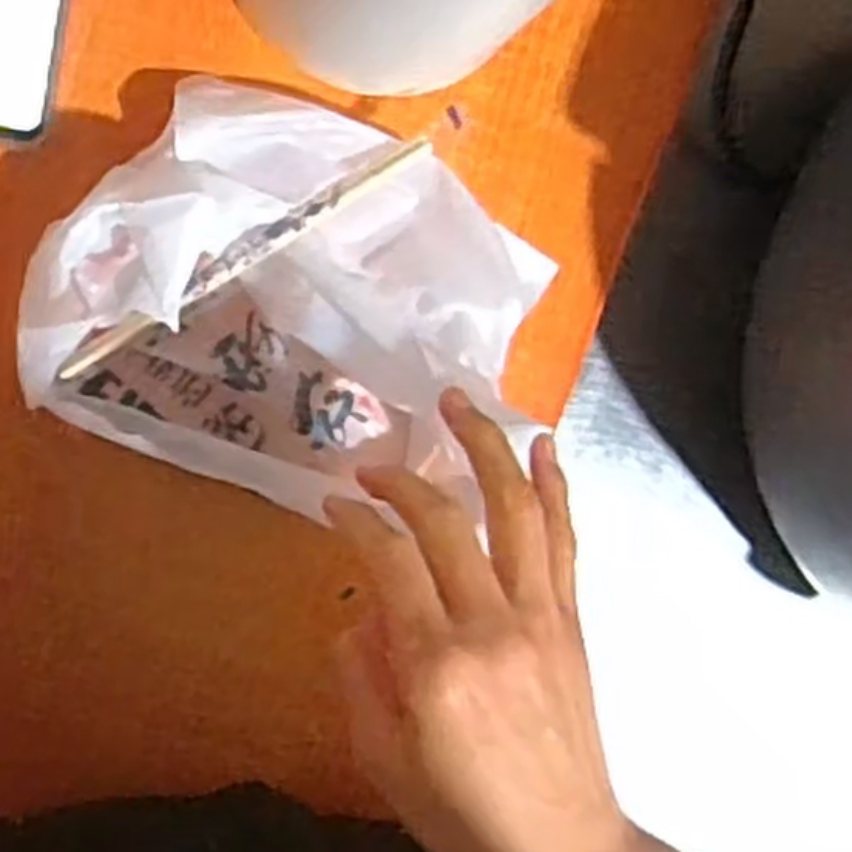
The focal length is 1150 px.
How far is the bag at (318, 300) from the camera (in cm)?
49.6
